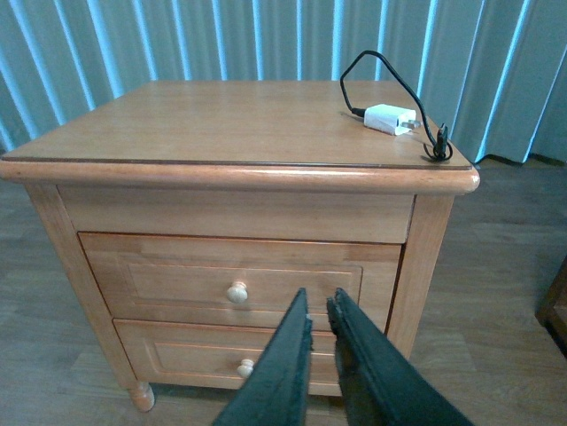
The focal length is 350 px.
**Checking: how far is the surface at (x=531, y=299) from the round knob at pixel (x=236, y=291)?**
Approximately 0.786 m

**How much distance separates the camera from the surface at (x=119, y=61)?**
Approximately 1.317 m

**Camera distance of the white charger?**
Approximately 0.393 m

